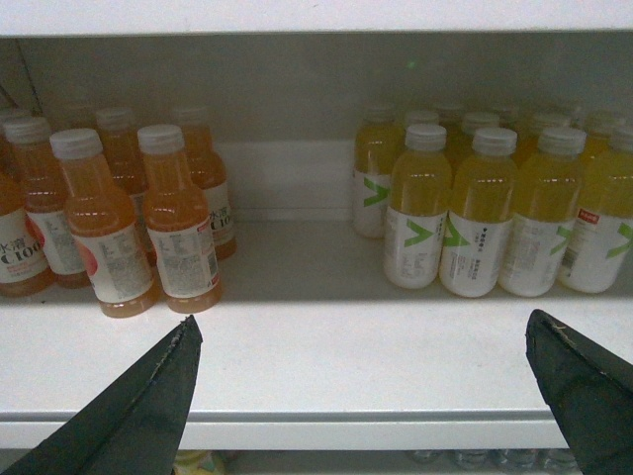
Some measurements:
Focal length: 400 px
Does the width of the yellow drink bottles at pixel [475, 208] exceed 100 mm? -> No
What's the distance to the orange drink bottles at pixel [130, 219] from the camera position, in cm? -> Roughly 39.6 cm
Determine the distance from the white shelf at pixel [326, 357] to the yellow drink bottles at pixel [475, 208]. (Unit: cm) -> Roughly 20.7 cm
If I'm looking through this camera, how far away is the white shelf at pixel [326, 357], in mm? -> Roughly 375 mm
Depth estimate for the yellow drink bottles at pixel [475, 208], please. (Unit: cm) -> Roughly 39.8 cm
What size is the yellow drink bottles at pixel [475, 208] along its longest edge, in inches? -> Roughly 7.2 in
